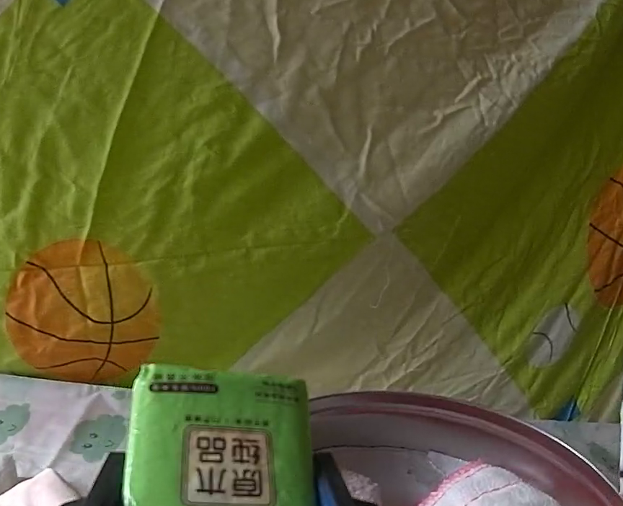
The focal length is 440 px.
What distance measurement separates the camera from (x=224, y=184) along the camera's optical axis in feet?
1.065

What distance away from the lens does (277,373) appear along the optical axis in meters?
0.392

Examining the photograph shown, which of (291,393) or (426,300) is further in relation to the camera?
(426,300)

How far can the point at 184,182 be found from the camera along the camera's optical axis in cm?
31.9

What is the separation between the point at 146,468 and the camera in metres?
0.087

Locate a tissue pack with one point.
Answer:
[222, 486]

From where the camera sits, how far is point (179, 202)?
32.3 cm

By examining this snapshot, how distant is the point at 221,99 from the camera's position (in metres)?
0.311

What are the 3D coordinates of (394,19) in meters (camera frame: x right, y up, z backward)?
(0.074, 0.190, -0.317)

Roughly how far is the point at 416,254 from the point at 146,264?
224 mm

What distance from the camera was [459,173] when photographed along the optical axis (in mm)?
353

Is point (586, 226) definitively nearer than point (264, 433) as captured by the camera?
No

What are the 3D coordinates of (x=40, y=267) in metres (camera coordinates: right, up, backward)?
(-0.222, -0.003, -0.317)

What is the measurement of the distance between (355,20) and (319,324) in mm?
258

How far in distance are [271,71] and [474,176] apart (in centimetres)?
18.3

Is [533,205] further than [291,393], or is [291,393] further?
[533,205]

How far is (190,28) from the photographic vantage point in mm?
297

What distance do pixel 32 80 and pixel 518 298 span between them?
47.0cm
